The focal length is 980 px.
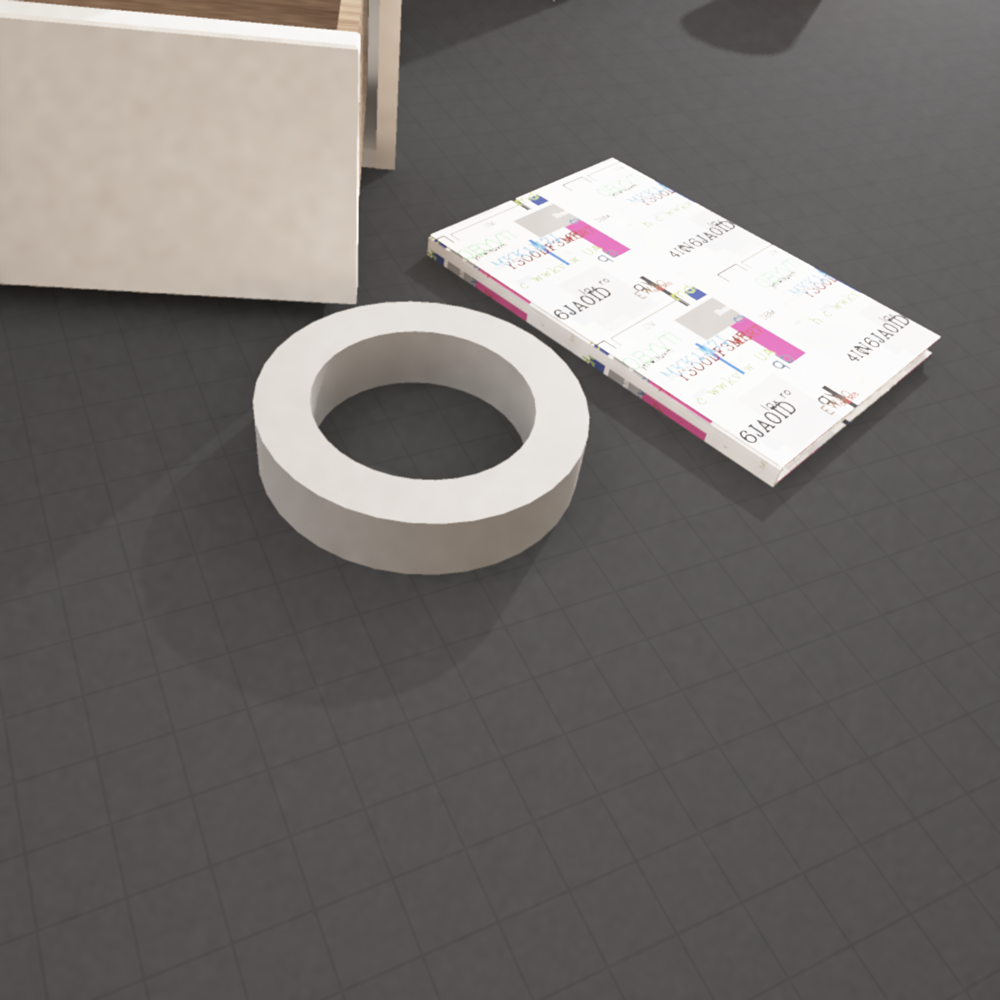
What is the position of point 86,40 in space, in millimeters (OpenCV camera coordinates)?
(-129, -144, 305)

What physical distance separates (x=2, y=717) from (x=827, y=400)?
30.0 centimetres

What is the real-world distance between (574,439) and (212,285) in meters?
0.16

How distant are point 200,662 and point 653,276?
0.26 meters

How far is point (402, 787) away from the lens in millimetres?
257

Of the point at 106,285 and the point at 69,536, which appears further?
the point at 106,285

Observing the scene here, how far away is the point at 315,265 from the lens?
0.37m

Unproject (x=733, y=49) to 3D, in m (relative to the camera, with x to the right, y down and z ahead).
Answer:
(0.154, -0.297, 0.642)

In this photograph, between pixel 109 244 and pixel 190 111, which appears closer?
pixel 190 111

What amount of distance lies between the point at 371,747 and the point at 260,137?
20.7cm

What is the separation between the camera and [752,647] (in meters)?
0.30

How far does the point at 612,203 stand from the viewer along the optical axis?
46.4 centimetres

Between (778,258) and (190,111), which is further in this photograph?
(778,258)

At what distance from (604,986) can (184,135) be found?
289 millimetres

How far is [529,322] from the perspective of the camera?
40.6 centimetres

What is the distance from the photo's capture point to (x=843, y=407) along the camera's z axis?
0.38m

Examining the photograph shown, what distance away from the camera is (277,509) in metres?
0.32

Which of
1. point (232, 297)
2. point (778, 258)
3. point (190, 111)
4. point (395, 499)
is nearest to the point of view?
point (395, 499)

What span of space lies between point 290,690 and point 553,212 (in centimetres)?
27.1

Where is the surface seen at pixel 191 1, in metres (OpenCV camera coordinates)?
(-0.155, -0.250, 0.489)

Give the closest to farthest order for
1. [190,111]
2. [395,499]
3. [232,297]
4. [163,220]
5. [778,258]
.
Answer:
[395,499]
[190,111]
[163,220]
[232,297]
[778,258]

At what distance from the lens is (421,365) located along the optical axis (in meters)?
0.37

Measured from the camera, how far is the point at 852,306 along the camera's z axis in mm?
426
